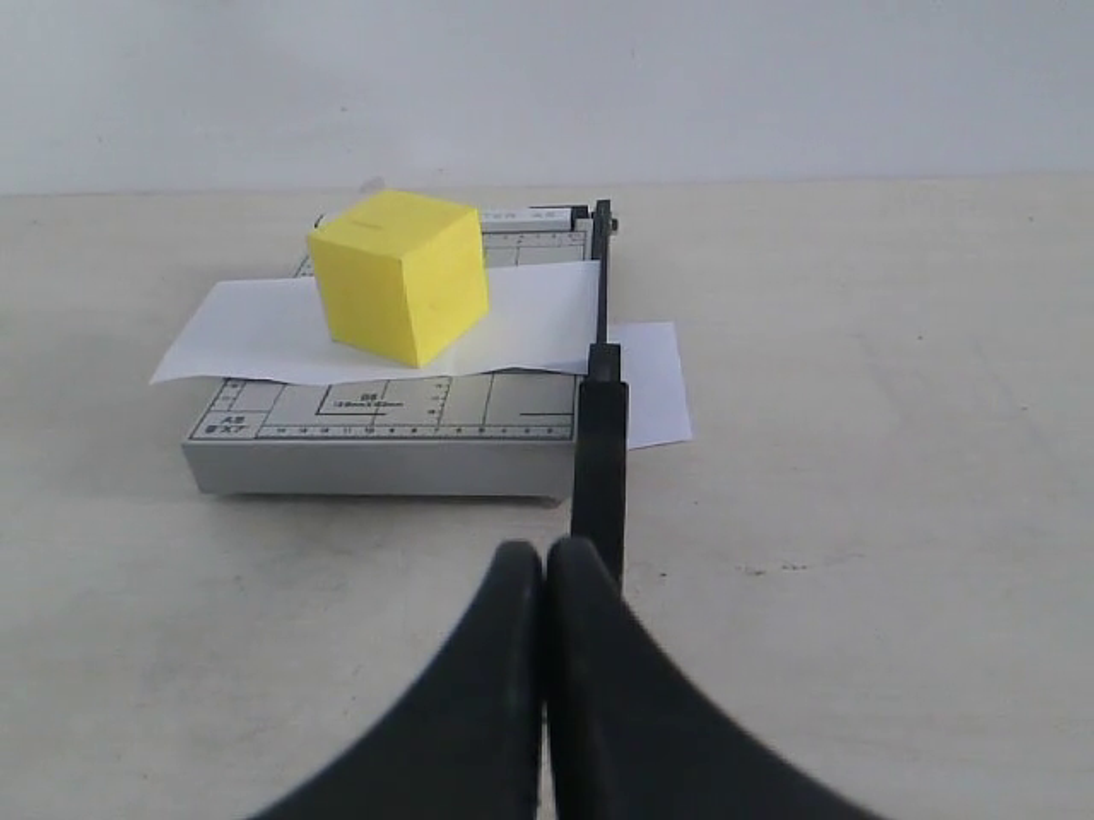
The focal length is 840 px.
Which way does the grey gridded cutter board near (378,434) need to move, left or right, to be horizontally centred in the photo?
right
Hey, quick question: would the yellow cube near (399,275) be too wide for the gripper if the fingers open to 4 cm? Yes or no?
yes
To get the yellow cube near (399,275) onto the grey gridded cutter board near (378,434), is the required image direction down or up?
down
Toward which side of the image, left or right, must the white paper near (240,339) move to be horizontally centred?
right
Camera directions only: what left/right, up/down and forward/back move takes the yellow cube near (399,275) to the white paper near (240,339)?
left by 9.2 cm, down by 2.6 cm, forward by 5.9 cm
